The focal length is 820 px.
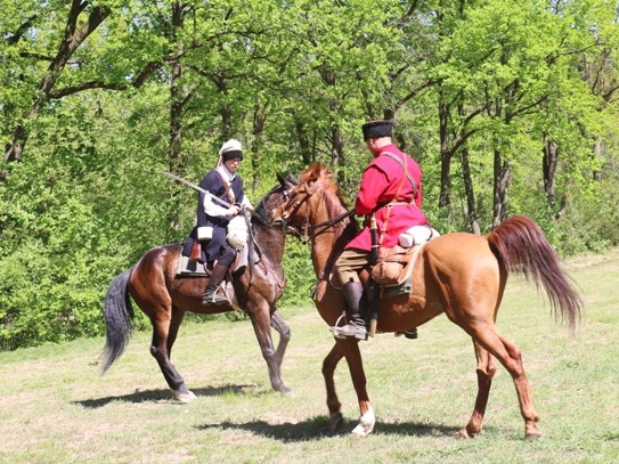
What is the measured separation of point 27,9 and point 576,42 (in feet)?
76.5

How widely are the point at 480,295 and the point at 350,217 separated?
1.85 meters

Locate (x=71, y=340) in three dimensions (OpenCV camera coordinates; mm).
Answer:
(-6535, 2971, 22386)

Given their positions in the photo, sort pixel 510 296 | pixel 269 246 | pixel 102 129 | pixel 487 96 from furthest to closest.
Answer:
pixel 487 96
pixel 102 129
pixel 510 296
pixel 269 246

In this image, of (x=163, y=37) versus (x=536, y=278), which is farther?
(x=163, y=37)

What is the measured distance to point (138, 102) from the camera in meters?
27.0

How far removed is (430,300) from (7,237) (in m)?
18.2

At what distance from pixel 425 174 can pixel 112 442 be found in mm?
36041

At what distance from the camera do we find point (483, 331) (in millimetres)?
6966

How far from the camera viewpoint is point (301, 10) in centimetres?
2798

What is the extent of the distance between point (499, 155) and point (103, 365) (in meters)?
28.6

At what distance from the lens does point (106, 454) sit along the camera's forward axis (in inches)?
324

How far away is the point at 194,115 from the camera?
30.5 meters

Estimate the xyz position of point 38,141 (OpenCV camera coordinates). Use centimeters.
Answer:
(-853, -283, 2567)

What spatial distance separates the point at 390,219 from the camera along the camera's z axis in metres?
7.67

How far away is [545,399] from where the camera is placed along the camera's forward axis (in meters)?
8.81

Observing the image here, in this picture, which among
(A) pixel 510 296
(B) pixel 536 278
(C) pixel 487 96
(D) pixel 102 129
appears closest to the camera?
(B) pixel 536 278

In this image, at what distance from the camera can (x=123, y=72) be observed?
26.0m

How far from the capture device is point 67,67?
88.7 feet

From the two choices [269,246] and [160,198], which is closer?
[269,246]

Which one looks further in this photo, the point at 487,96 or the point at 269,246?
the point at 487,96

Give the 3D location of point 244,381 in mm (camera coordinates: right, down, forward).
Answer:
(-1049, 2410, 13171)

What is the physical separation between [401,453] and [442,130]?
32861mm
